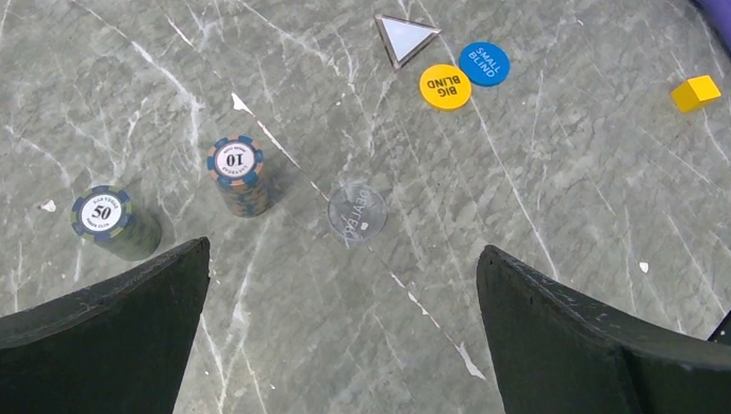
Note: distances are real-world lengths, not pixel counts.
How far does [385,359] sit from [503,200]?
0.171 meters

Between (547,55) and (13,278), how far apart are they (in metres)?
0.519

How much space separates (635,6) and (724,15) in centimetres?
8.4

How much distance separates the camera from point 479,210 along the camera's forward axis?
40.3 cm

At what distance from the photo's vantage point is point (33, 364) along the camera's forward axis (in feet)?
0.223

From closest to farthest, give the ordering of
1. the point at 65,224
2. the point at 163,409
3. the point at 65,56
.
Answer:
the point at 163,409 < the point at 65,224 < the point at 65,56

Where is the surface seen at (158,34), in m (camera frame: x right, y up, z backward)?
(-0.201, 0.167, -0.437)

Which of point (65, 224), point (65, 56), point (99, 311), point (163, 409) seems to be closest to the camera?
point (99, 311)

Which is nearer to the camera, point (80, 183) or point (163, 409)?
point (163, 409)

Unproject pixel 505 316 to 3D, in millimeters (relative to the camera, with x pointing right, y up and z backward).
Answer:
(37, -29, -121)

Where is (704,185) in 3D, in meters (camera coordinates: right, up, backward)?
(0.320, 0.020, -0.431)

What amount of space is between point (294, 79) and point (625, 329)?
0.395 meters

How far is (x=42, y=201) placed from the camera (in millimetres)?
373

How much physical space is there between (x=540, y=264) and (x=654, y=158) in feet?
0.546

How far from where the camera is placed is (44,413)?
7.1 cm

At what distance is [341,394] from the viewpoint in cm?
34.3

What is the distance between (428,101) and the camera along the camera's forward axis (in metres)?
0.433

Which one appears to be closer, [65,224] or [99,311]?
[99,311]

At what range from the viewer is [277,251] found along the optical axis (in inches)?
14.77

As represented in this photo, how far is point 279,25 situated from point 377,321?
0.302 metres

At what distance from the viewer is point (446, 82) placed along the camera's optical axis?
439 millimetres

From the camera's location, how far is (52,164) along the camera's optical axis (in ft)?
1.260

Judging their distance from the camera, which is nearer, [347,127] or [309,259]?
[309,259]
